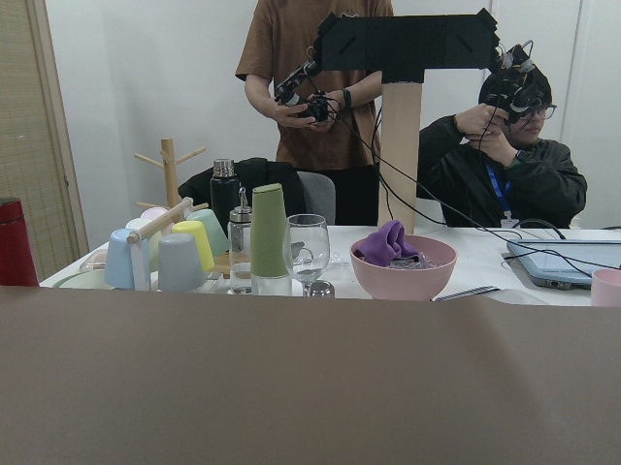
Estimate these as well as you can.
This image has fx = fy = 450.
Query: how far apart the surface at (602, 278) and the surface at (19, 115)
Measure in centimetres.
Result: 180.2 cm
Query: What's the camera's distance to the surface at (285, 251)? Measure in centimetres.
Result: 69.2 cm
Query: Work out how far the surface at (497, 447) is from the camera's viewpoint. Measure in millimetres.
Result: 374 mm
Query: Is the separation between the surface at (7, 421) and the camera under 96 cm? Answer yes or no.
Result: yes
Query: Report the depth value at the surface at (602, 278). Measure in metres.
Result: 0.775 m
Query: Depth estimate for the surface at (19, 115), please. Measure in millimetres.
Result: 1587 mm
